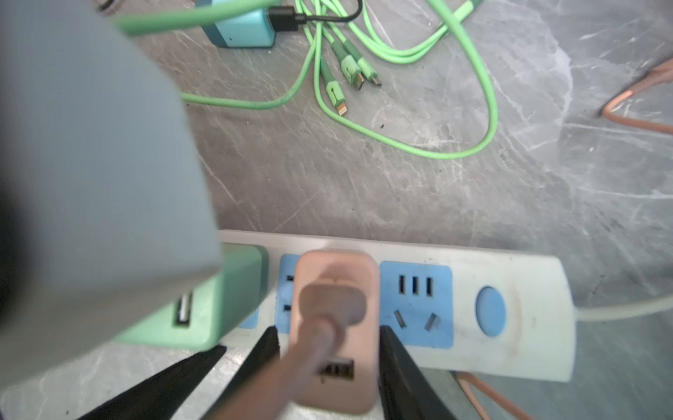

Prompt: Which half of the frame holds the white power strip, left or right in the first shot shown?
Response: right

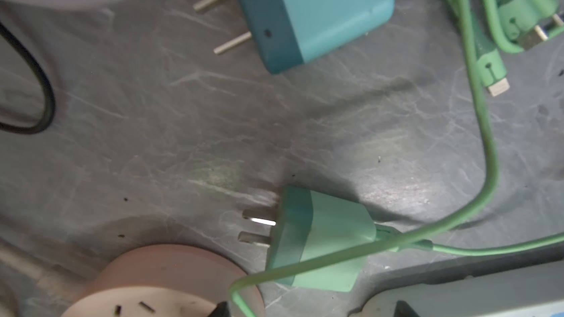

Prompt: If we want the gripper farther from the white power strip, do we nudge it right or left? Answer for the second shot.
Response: left

